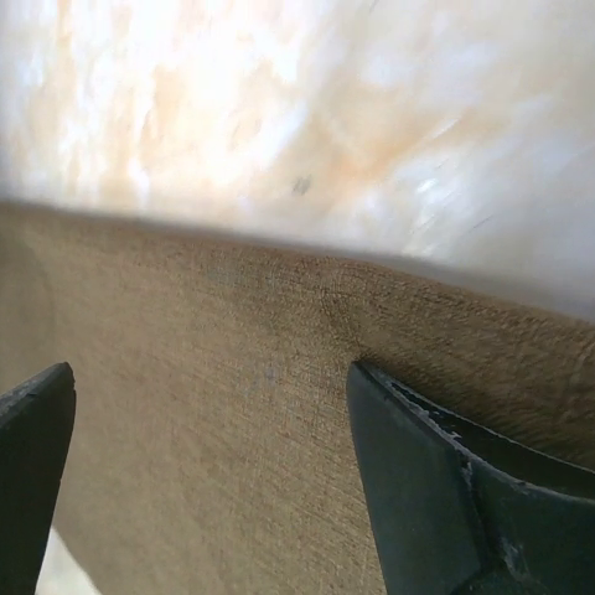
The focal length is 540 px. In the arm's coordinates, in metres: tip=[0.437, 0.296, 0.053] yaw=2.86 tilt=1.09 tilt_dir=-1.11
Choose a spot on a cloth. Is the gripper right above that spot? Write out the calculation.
Cloth: at (258, 310)
Where the gripper would land: (289, 357)
Gap right in the image: about -0.014 m
Gap up in the image: about 0.013 m
Image right, in the arm's axes = (cos(yaw), sin(yaw)) = (cos(2.86), sin(2.86)) = (-0.961, 0.278)
Image up, in the arm's axes = (-sin(yaw), cos(yaw)) = (-0.278, -0.961)
Move = gap right * image right + gap up * image up = -0.014 * (-0.961, 0.278) + 0.013 * (-0.278, -0.961) = (0.010, -0.016) m
Target = tip + move = (0.437, 0.296) + (0.010, -0.016) = (0.447, 0.280) m
Distance to move = sqrt(0.010^2 + (-0.016)^2) = 0.019 m
Lined up (within 0.02 m)? 0.019 < 0.02, so yes
